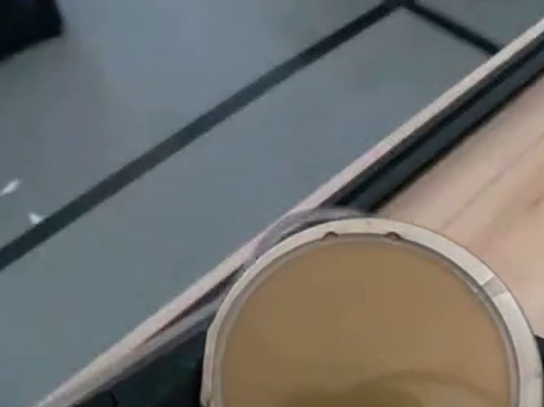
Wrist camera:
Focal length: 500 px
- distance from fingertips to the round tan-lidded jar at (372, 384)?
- The fingertips are 2.0 cm from the round tan-lidded jar at (372, 384).
